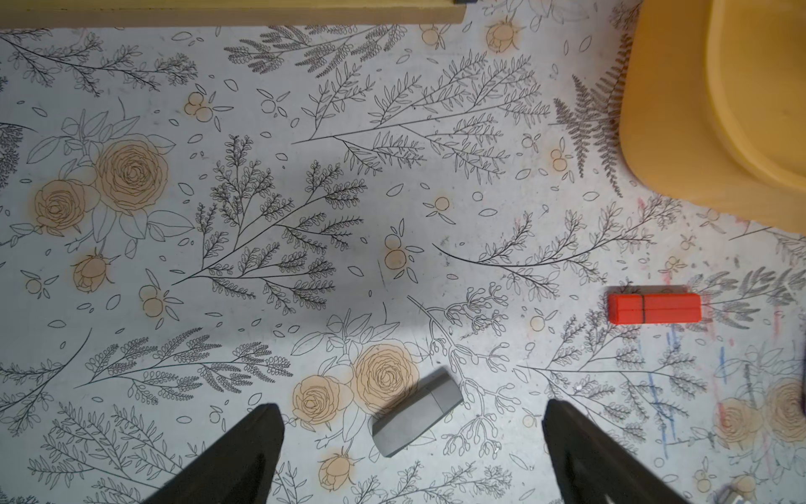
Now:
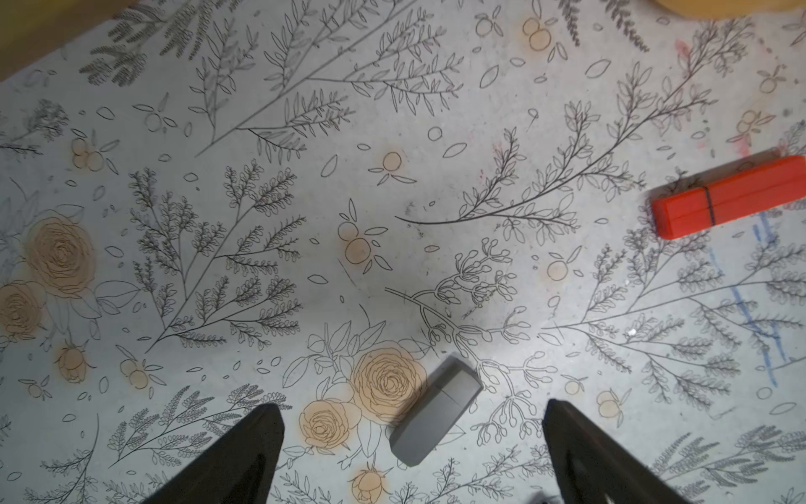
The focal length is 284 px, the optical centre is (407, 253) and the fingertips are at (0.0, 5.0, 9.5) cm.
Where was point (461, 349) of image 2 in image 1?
[452, 364]
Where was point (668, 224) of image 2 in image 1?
[616, 312]
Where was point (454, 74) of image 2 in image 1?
[500, 163]
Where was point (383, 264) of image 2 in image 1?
[411, 276]
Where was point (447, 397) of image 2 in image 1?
[433, 400]
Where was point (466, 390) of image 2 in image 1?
[448, 400]
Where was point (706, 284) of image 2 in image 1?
[633, 366]
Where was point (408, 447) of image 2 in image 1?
[386, 439]
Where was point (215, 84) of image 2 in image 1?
[329, 101]
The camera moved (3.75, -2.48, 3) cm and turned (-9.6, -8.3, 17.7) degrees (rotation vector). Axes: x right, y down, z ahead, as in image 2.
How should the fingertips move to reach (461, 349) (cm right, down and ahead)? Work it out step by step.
In image 1: (452, 364)
Lens distortion: small
Without the rotation = (452, 364) rotated by (9.6, 8.3, -17.7) degrees = (517, 291)
Shift in y = 291 - 349 = -58 px
Pixels from centre = 291 - 253 = 38 px
Depth = (focal length × move down - pixels from centre × move ahead) / shift = (284 × (-2.48) - 38 × 3) / (-58) = (-704.32 - 114) / (-58) = -818.32 / (-58) = 14.1 cm
Right of the camera ≈ 2.6 cm
Down from the camera ≈ 4.5 cm
Offset = (right, down, depth) - fingertips = (2.6, 4.5, 14.1) - (0.0, 5.0, 9.5) = (2.6, -0.5, 4.6) cm
Between the fingers? no
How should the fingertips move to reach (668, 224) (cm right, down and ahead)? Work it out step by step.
In image 1: (616, 312)
Lens distortion: small, but non-square pixels can throw off triangulation
Estimated depth ≈ 11.9 cm
Right of the camera = (x - centre x) × depth / focal length = (668 - 407) × 11.9 / 284 = 10.9 cm
Down from the camera = (y - centre y) × depth / focal length = (224 - 253) × 11.9 / 284 = -1.2 cm
Offset = (right, down, depth) - fingertips = (10.9, -1.2, 11.9) - (0.0, 5.0, 9.5) = (10.9, -6.2, 2.4) cm
Between the fingers? no
